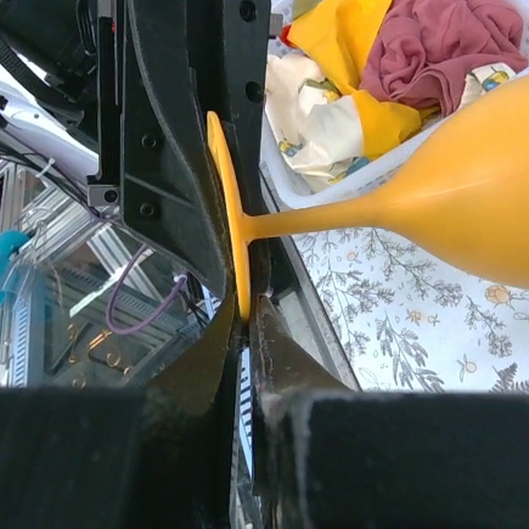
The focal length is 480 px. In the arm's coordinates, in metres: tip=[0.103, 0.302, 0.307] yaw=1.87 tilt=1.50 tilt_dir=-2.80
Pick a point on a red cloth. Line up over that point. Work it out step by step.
Red cloth: pixel (446, 27)
Going straight down, the gripper lands at: (473, 457)
Error right in the image ≈ 0.089 m (measured in the arm's xy plane; from this camera angle, the point appears left of the landing spot)
Error up in the image ≈ 0.324 m
Image right, in the arm's axes = (cos(yaw), sin(yaw)) = (cos(1.87), sin(1.87)) = (-0.295, 0.956)
Image up, in the arm's axes = (-sin(yaw), cos(yaw)) = (-0.956, -0.295)
Move = error right × image right + error up × image up = 0.089 × (-0.295, 0.956) + 0.324 × (-0.956, -0.295) = (-0.336, -0.010) m
Goal = tip + move = (0.103, 0.302) + (-0.336, -0.010) = (-0.233, 0.292) m
Length of the move = √((-0.336)² + (-0.010)²) = 0.336 m
Already lined up (within 0.02 m)? 0.336 ≥ 0.02, so no
